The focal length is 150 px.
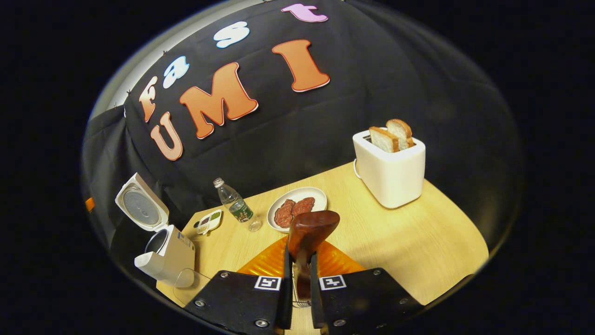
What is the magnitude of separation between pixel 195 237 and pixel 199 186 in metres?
0.40

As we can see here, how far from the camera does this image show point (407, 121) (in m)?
0.54

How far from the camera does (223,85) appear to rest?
486 mm

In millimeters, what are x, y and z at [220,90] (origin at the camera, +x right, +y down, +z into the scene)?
(-345, -399, 500)

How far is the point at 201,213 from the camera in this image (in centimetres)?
74.2

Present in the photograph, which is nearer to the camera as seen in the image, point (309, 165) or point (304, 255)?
point (304, 255)

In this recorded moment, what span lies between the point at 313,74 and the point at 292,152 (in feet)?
1.31

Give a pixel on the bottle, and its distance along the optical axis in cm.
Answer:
(236,204), 40.8 cm

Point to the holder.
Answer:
(301, 303)

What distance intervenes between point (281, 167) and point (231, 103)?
410 millimetres

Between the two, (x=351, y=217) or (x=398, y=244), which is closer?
(x=398, y=244)

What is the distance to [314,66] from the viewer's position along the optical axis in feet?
1.50

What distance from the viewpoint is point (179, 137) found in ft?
2.04

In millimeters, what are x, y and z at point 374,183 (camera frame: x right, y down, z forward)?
(187, 35, 330)

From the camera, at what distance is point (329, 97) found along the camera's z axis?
526mm

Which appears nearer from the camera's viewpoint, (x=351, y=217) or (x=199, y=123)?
(x=351, y=217)

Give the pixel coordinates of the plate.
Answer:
(297,195)

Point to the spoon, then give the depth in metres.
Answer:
(307, 234), 0.083 metres

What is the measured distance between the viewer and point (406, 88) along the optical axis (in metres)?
0.45

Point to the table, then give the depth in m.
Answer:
(408, 242), 0.209 m

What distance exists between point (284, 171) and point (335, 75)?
0.55 metres

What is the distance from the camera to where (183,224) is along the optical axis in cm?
92.9
